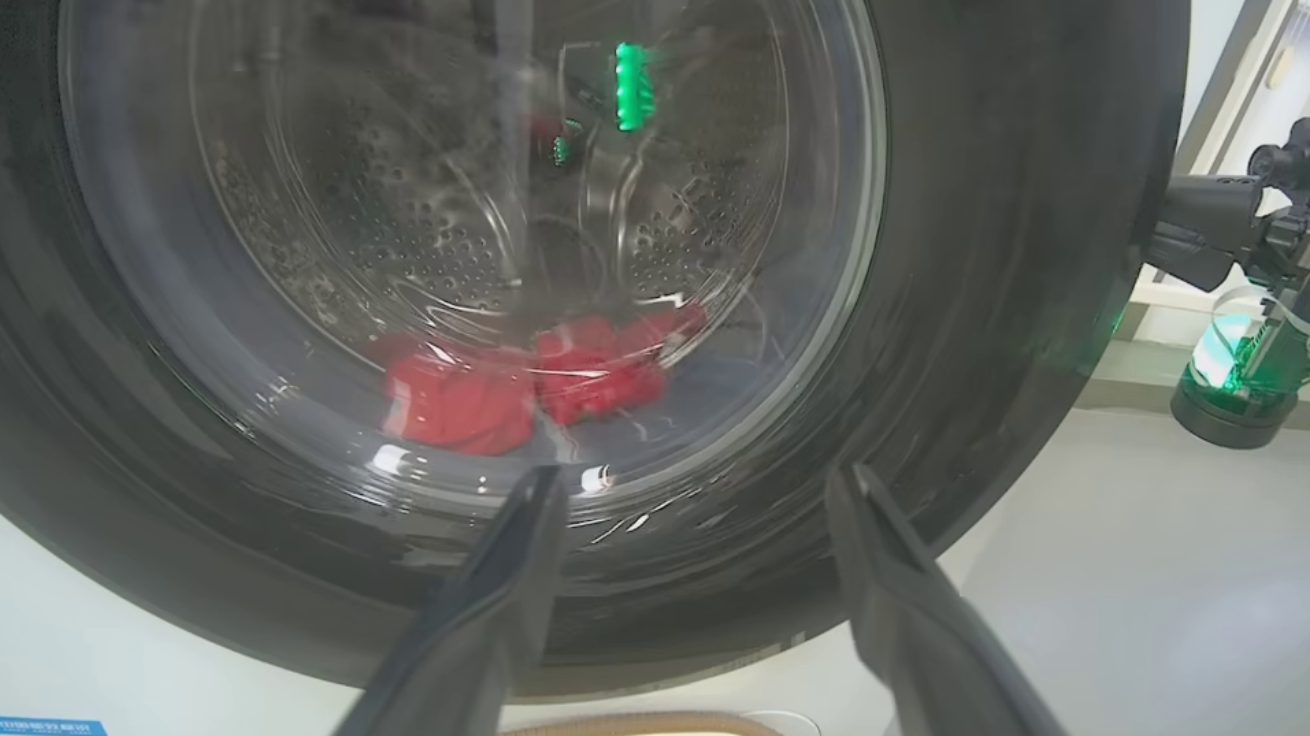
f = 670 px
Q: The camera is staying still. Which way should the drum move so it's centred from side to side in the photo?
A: Right
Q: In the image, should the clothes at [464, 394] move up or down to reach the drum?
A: Up
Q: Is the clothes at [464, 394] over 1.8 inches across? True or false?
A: True
